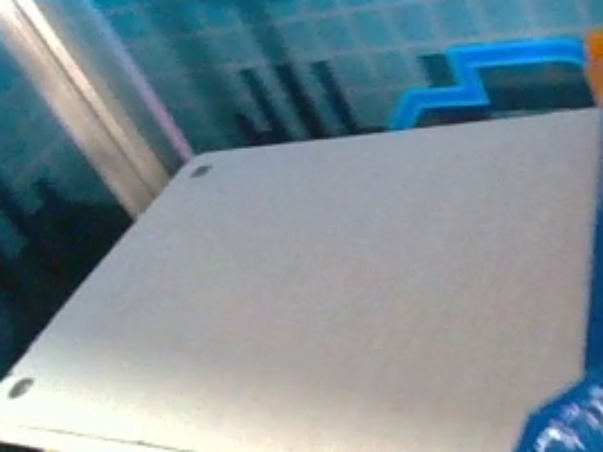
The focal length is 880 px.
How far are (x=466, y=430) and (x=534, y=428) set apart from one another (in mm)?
65

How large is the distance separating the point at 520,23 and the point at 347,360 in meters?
0.321

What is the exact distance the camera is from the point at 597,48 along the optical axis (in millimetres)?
340

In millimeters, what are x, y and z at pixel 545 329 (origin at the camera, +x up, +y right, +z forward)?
(-35, 84, 296)

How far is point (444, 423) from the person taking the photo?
287mm

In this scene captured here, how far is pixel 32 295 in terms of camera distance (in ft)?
2.974

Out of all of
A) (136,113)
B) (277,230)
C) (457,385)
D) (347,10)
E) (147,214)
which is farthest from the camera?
(136,113)

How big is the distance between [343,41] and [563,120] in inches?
12.38

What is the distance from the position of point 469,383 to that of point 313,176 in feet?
0.608

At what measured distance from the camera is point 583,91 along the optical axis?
0.573 m

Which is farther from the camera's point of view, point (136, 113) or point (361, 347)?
point (136, 113)

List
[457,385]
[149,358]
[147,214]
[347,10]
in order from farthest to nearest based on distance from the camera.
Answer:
[347,10] > [147,214] > [149,358] > [457,385]

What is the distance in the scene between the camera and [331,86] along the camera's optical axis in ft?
2.353

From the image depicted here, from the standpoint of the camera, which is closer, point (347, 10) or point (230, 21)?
point (347, 10)

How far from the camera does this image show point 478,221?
360 mm

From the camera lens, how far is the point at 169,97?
34.08 inches

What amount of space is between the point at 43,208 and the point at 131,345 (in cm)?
53.2

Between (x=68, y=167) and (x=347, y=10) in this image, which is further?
(x=68, y=167)

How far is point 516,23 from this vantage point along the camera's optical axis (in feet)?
1.864

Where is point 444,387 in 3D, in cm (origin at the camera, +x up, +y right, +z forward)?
(-5.5, 4.9, 29.9)

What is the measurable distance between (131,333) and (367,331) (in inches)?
5.19

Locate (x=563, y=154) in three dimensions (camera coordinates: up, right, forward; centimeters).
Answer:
(3.1, 11.2, 36.6)

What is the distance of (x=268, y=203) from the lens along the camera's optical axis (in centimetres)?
45.7
